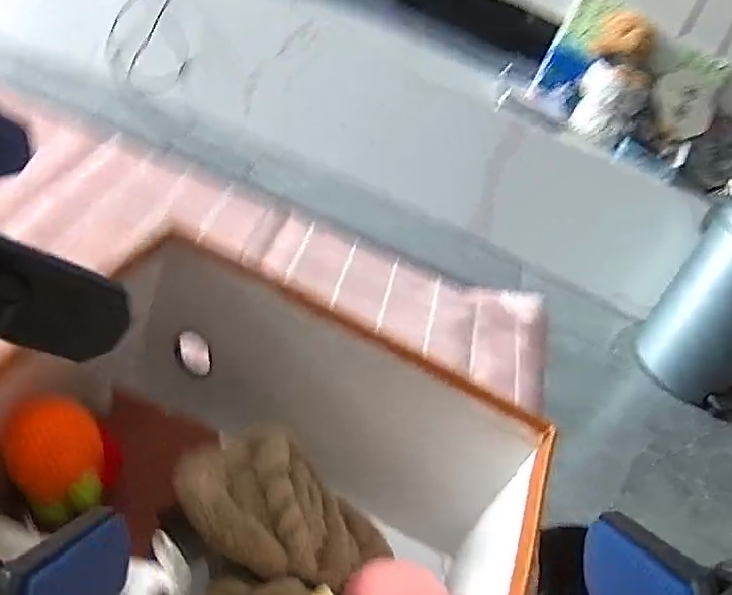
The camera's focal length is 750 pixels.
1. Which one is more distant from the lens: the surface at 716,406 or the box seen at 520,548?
The surface at 716,406
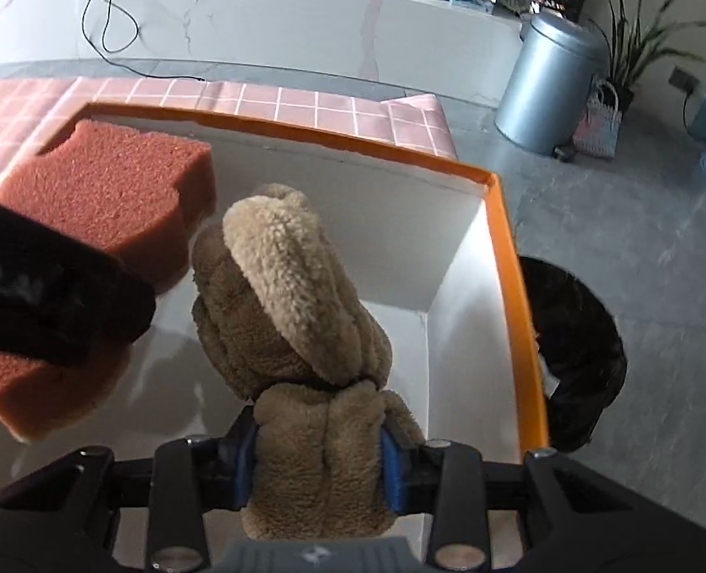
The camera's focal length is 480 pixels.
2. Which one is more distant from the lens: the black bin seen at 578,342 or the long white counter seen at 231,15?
The long white counter
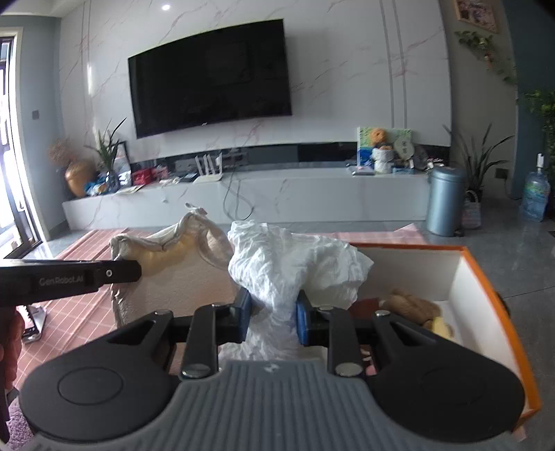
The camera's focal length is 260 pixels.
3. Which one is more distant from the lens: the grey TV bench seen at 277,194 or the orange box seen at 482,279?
The grey TV bench
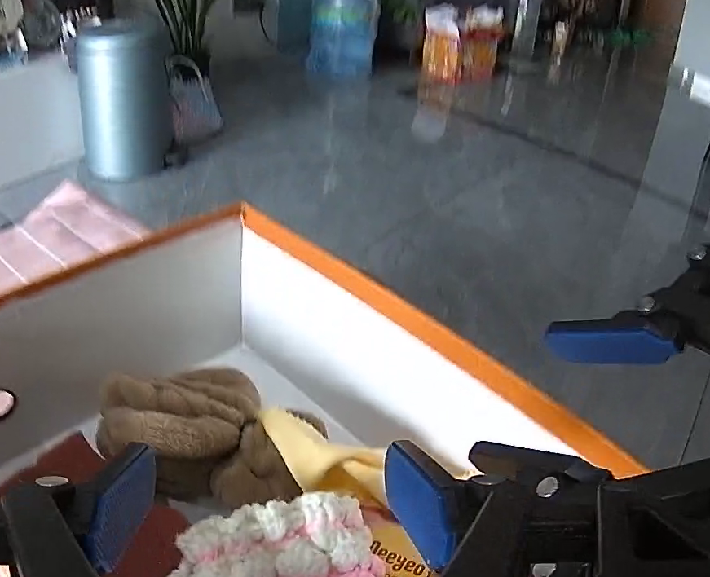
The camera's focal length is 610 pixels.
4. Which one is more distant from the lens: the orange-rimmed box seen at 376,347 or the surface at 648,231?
The surface at 648,231
